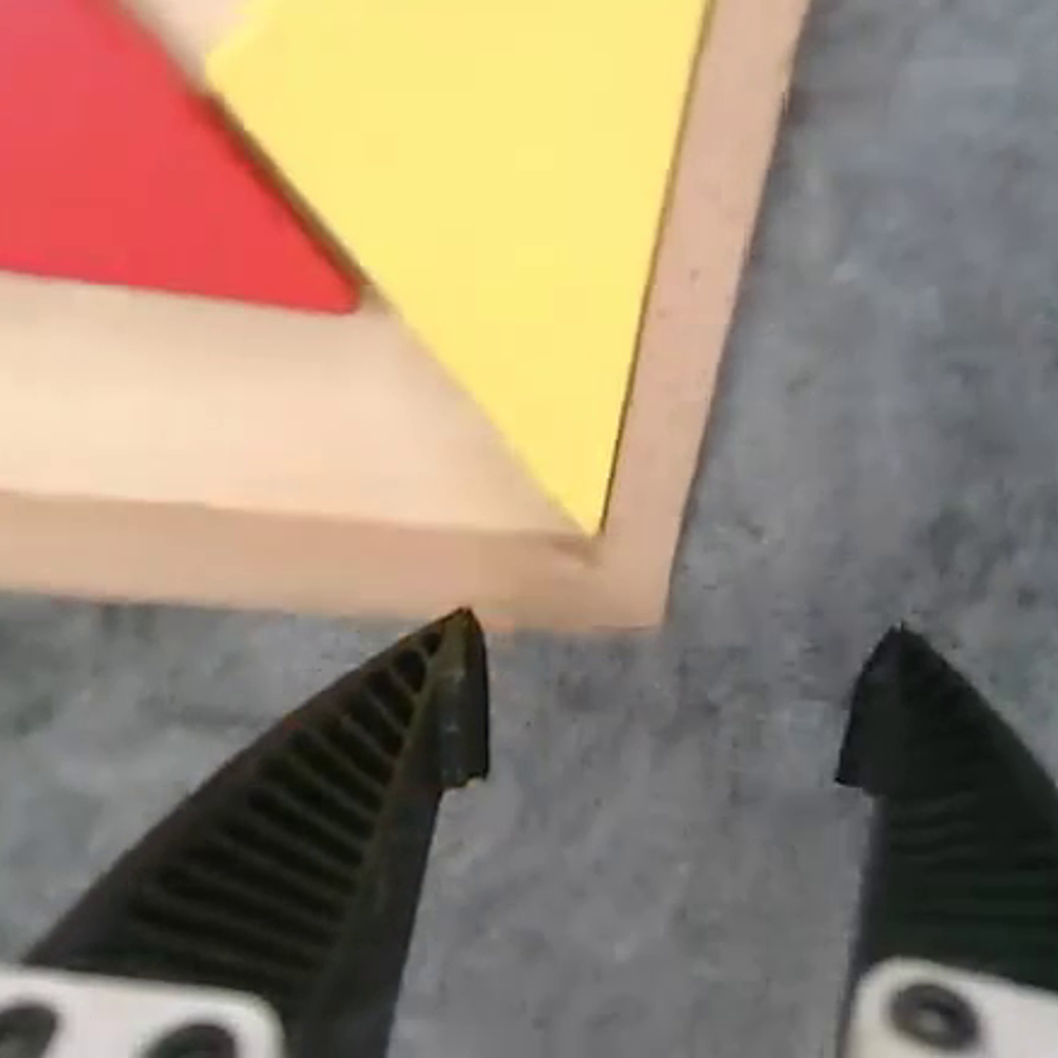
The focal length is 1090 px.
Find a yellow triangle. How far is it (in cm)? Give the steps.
Position in the image: (508, 141)
Edge pixels: (245, 130), (663, 217)
Size in the image = √((663 − 245)² + (217 − 130)²) = 427 px
Real size ≈ 4.8 cm
Distance = focal length × real size ÷ size in the image = 1090 × 4.8 ÷ 427 = 12.3 cm
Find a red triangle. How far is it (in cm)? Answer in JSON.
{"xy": [1, 117], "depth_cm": 11.4}
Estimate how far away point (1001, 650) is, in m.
0.172
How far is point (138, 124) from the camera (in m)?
0.116
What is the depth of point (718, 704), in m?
0.167
